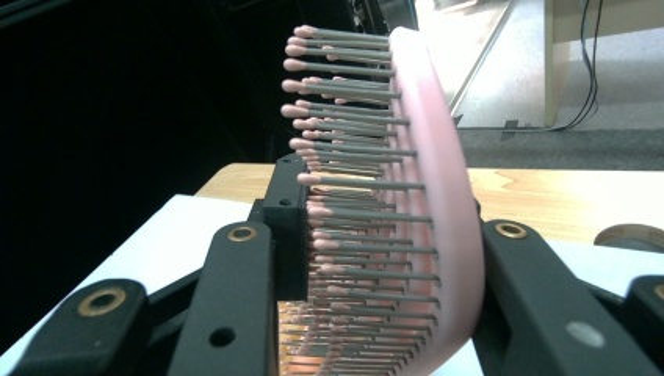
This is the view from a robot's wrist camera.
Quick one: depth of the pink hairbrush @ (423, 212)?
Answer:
6.9 centimeters
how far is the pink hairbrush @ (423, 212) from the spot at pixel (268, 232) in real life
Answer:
3.3 centimeters
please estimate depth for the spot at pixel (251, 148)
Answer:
143.6 centimeters
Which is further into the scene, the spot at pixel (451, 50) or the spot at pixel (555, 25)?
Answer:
the spot at pixel (451, 50)
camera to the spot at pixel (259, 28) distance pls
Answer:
120.3 centimeters
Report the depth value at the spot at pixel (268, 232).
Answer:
7.5 centimeters
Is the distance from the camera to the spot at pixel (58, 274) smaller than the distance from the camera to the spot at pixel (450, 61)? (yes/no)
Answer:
yes
